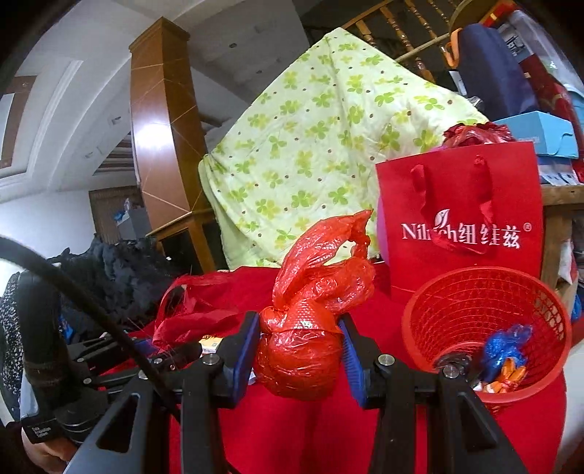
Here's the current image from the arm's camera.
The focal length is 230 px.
Input: Find the real distance, not the image one, between the spot at [467, 147] and the spot at [327, 359].
1) 13.8 cm
2) 22.7 cm
3) 8.3 cm
4) 37.5 cm
Output: 4
Input: What's the straight distance from the spot at [444, 169] over to the spot at [304, 339]?
1) 37.6 cm
2) 25.5 cm
Output: 1
Input: How far is the spot at [444, 169] from me, looking through this camera?
1) 30.4 cm
2) 18.7 cm
Output: 1
Input: Could you estimate how far the spot at [259, 68] is from the camera?
1) 236.7 cm
2) 426.7 cm
Output: 1
